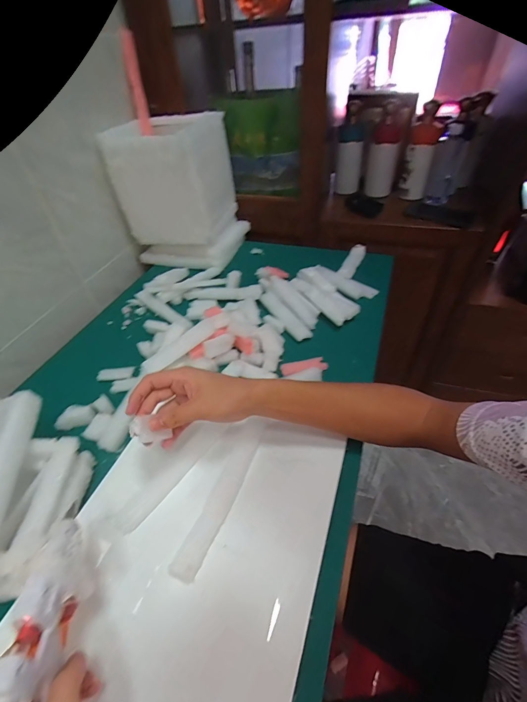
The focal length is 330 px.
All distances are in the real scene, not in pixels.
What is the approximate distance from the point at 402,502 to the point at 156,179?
3.845 ft

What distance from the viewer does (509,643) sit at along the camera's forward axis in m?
0.343

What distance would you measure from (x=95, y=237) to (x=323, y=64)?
1.913ft

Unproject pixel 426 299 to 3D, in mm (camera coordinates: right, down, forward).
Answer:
(470, -147, 946)

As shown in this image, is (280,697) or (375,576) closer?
(280,697)

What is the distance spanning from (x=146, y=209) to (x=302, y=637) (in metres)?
0.819

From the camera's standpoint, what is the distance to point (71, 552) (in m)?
0.273

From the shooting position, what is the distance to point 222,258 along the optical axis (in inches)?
31.43

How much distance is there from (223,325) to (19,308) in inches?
14.82

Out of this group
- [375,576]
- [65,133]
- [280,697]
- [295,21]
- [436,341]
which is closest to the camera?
[280,697]

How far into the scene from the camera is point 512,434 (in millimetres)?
296

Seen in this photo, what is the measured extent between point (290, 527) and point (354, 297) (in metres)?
0.480

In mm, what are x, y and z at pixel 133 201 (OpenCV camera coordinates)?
(-297, -343, 755)

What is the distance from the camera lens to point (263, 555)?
377 millimetres

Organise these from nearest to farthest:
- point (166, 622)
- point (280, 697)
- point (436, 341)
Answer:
point (280, 697)
point (166, 622)
point (436, 341)

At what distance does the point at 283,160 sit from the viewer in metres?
0.887

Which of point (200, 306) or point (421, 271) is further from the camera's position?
point (421, 271)

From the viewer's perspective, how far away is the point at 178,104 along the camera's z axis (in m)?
0.786

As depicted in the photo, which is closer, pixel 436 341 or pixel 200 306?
pixel 200 306

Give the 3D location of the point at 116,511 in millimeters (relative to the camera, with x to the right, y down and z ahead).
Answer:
(-183, 201, 411)

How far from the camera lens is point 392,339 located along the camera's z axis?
106.2cm

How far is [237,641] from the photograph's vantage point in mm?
327

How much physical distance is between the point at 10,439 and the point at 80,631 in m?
0.216
